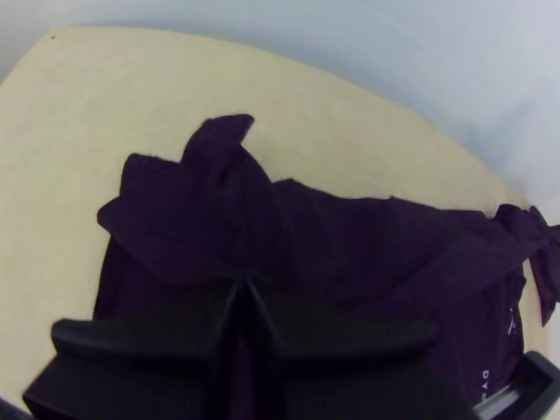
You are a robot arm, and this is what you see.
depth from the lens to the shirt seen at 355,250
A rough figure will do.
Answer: 22 cm
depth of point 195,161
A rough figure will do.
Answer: 20 cm
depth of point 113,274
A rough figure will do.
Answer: 15 cm
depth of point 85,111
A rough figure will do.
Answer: 19 cm
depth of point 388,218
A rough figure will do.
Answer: 24 cm
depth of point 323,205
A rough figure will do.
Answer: 23 cm
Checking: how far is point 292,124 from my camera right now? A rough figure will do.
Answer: 26 cm
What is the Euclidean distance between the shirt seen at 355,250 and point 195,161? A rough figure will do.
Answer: 15 cm
